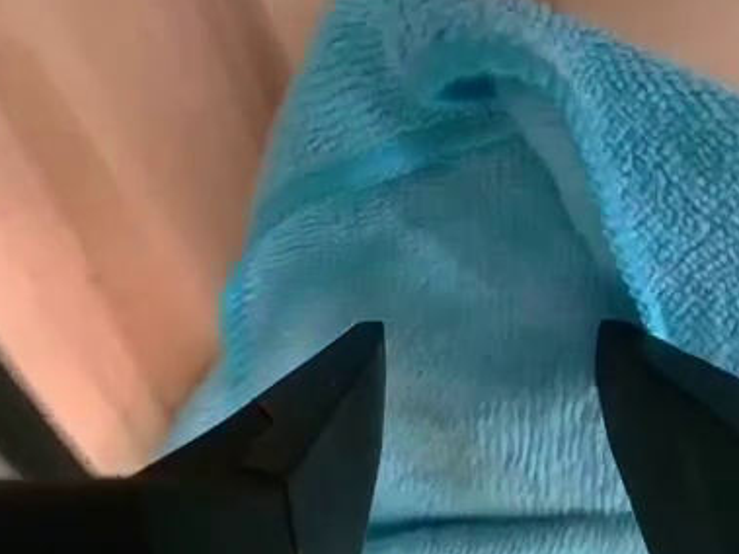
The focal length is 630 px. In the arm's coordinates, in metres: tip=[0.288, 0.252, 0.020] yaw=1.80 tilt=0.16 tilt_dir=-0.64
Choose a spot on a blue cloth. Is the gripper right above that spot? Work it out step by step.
Blue cloth: at (624, 258)
Spot straight below the gripper: (503, 322)
Offset right in the image ~ 0.020 m
Offset up in the image ~ 0.015 m
Image right, in the arm's axes = (cos(yaw), sin(yaw)) = (cos(1.80), sin(1.80)) = (-0.227, 0.974)
Image up, in the arm's axes = (-sin(yaw), cos(yaw)) = (-0.974, -0.227)
Move = offset right * image right + offset up * image up = 0.020 * (-0.227, 0.974) + 0.015 * (-0.974, -0.227) = (-0.019, 0.016) m
New position = tip + move = (0.288, 0.252) + (-0.019, 0.016) = (0.269, 0.268) m
Length of the move = sqrt((-0.019)**2 + 0.016**2) = 0.025 m
Lined up (within 0.02 m)? 0.025 >= 0.02, so no
